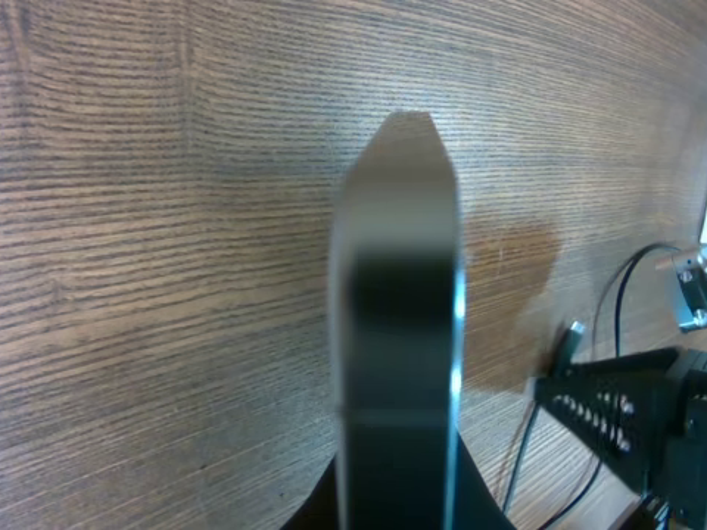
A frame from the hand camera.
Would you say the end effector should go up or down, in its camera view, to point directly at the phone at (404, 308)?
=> Up
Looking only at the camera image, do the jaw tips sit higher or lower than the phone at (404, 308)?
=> Lower
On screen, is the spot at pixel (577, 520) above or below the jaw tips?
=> Below
